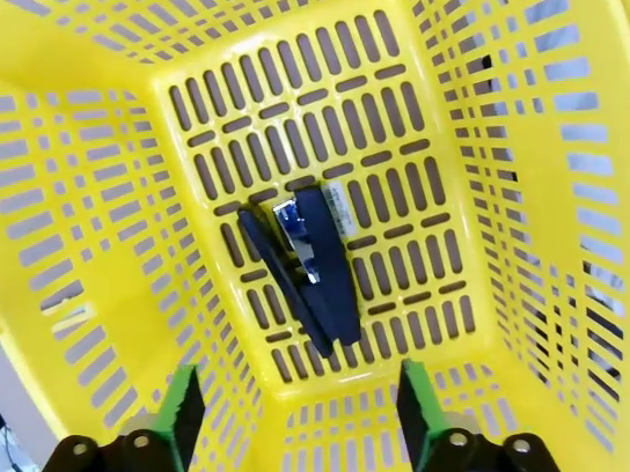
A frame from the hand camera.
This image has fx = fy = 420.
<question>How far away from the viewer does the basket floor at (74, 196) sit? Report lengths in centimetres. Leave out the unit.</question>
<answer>18.6</answer>
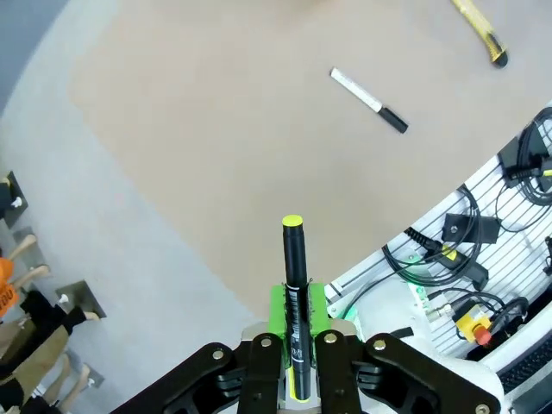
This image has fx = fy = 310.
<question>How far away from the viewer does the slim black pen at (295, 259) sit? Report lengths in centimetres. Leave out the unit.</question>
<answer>13.1</answer>
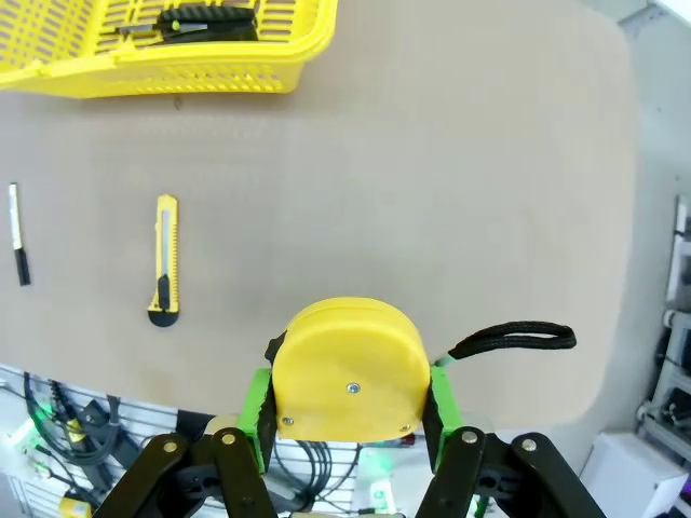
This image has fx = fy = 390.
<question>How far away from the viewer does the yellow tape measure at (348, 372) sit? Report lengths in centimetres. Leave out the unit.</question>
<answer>12.4</answer>
